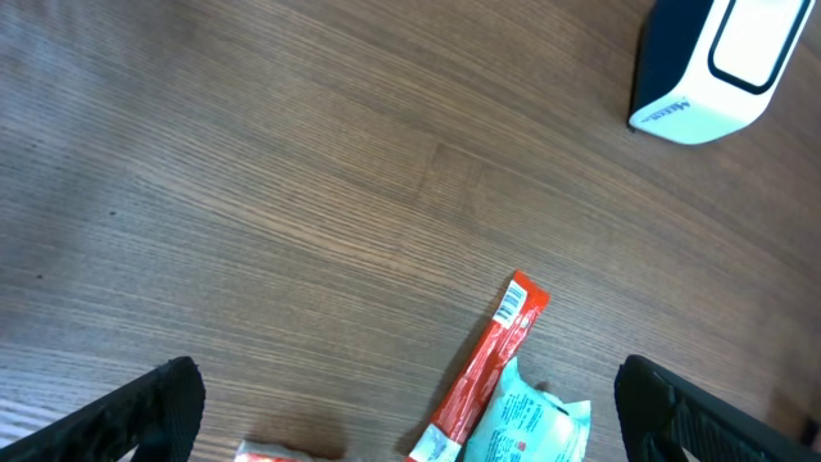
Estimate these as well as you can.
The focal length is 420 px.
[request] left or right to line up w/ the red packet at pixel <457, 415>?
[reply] Right
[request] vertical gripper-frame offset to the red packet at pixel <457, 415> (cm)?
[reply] Down by 16.9 cm
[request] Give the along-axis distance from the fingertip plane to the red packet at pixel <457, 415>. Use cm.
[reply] 13.2 cm
